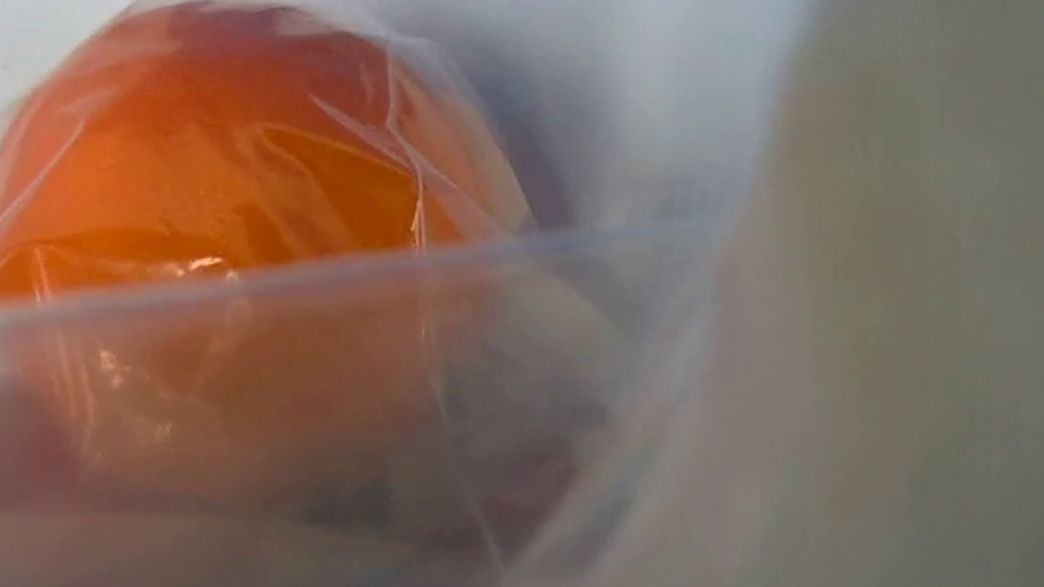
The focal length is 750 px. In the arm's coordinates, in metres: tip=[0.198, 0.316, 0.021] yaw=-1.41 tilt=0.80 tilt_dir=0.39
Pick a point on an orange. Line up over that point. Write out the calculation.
Orange: pixel (212, 143)
Where the gripper would land: (521, 474)
Gap right in the picture ≈ -0.025 m
Gap up in the picture ≈ 0.055 m
Picture right, in the arm's axes = (cos(yaw), sin(yaw)) = (cos(-1.41), sin(-1.41)) = (0.160, -0.987)
Picture up, in the arm's axes = (-sin(yaw), cos(yaw)) = (0.987, 0.160)
Move = gap right * picture right + gap up * picture up = -0.025 * (0.160, -0.987) + 0.055 * (0.987, 0.160) = (0.050, 0.033) m
New position = tip + move = (0.198, 0.316) + (0.050, 0.033) = (0.248, 0.349) m
Length of the move = sqrt(0.050^2 + 0.033^2) = 0.060 m
Lined up to begin with (within 0.02 m)? 0.060 >= 0.02, so no
